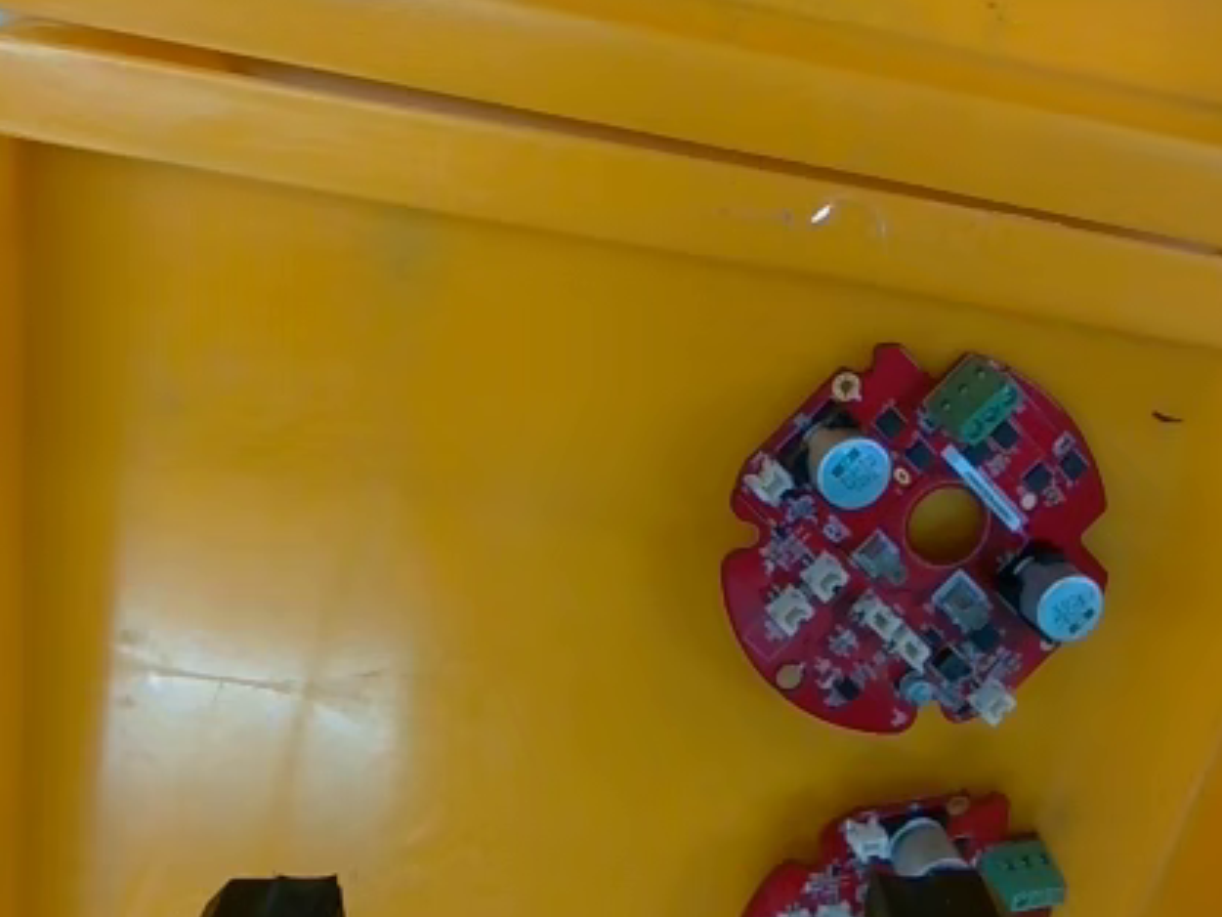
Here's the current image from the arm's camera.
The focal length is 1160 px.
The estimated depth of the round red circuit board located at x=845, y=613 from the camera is 26.1cm.
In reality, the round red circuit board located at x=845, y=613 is 8.9cm wide.
